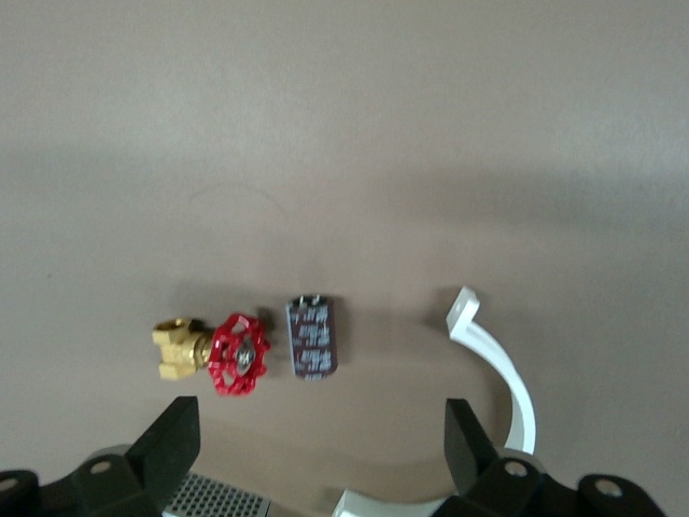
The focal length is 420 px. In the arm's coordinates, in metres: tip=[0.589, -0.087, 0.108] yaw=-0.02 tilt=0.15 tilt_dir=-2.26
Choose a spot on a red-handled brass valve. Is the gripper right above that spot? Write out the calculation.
Red-handled brass valve: pixel (240, 345)
Going straight down, the gripper lands at: (348, 322)
Error right in the image ≈ -0.061 m
Error up in the image ≈ -0.003 m
Image right, in the arm's axes = (cos(yaw), sin(yaw)) = (cos(-0.02), sin(-0.02)) = (1.000, -0.020)
Image up, in the arm's axes = (-sin(yaw), cos(yaw)) = (0.020, 1.000)
Move = error right · image right + error up · image up = -0.061 · (1.000, -0.020) + (-0.003) · (0.020, 1.000) = (-0.061, -0.002) m
Target = tip + move = (0.589, -0.087) + (-0.061, -0.002) = (0.528, -0.089) m
Length of the move = √((-0.061)² + (-0.002)²) = 0.061 m
Lined up (within 0.02 m)? 0.061 ≥ 0.02, so no
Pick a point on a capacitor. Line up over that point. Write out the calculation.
Capacitor: pixel (309, 311)
Going straight down, the gripper lands at: (348, 322)
Error right in the image ≈ -0.020 m
Error up in the image ≈ 0.016 m
Image right, in the arm's axes = (cos(yaw), sin(yaw)) = (cos(-0.02), sin(-0.02)) = (1.000, -0.020)
Image up, in the arm's axes = (-sin(yaw), cos(yaw)) = (0.020, 1.000)
Move = error right · image right + error up · image up = -0.020 · (1.000, -0.020) + 0.016 · (0.020, 1.000) = (-0.020, 0.016) m
Target = tip + move = (0.589, -0.087) + (-0.020, 0.016) = (0.569, -0.071) m
Length of the move = √((-0.020)² + 0.016²) = 0.026 m
Already lined up (within 0.02 m)? 0.026 ≥ 0.02, so no
